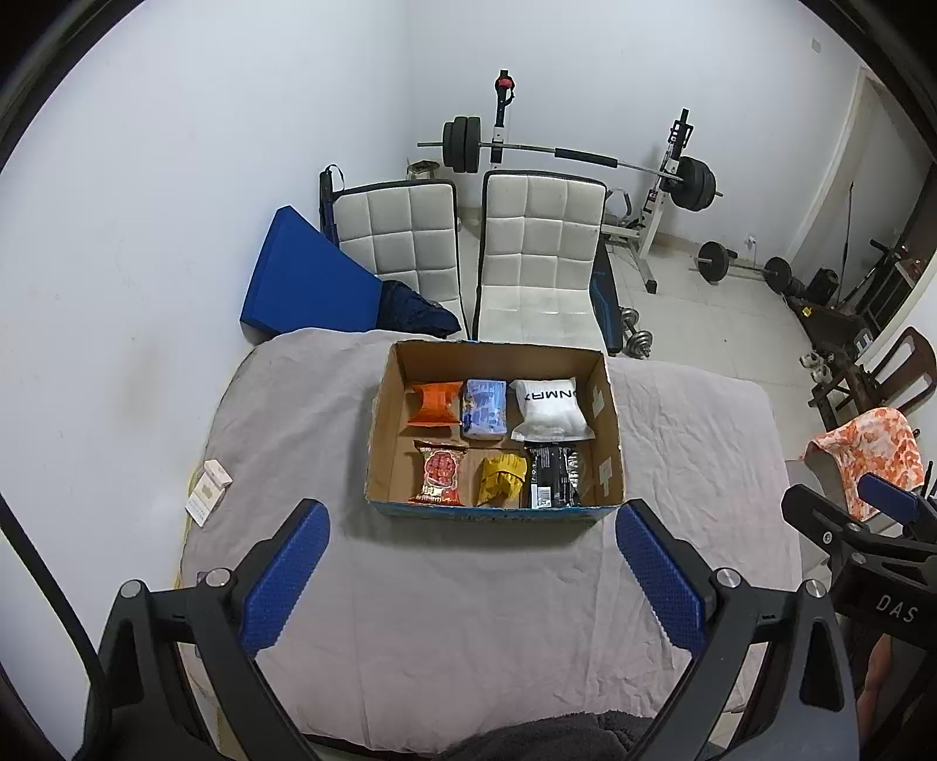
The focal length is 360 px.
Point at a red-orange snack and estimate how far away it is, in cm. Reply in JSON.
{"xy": [434, 413], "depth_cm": 54.6}
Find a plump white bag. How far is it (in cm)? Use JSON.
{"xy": [548, 405], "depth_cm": 53.6}
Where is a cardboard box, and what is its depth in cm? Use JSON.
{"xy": [395, 460], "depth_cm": 54.9}
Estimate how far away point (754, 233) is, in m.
1.88
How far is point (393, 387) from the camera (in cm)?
55.3
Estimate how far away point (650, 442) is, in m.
0.57
